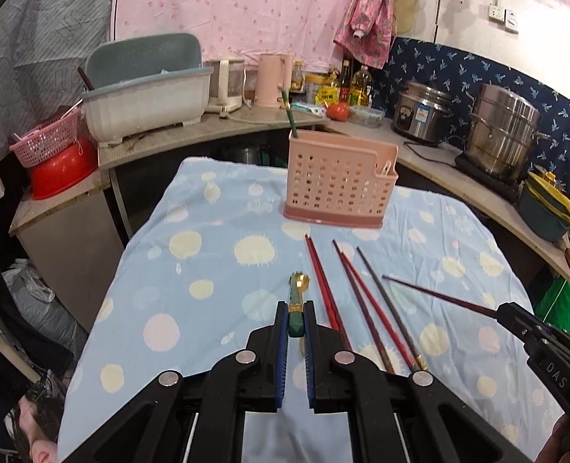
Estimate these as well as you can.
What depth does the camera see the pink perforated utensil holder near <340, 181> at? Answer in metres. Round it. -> around 0.39 m
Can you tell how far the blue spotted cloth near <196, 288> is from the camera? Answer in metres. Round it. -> around 0.31 m
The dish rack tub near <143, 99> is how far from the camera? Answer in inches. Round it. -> around 21 in
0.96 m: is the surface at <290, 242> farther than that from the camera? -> nope
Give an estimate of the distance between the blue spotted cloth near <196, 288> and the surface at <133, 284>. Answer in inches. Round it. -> around 4 in
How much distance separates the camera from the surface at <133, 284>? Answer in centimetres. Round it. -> around 30 cm
